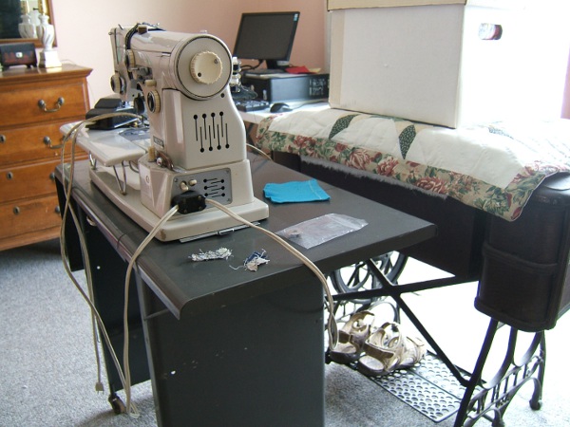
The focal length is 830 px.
Between the metal mesh mat at [425, 388] and the sandal at [389, 351], the distance is 15 cm.
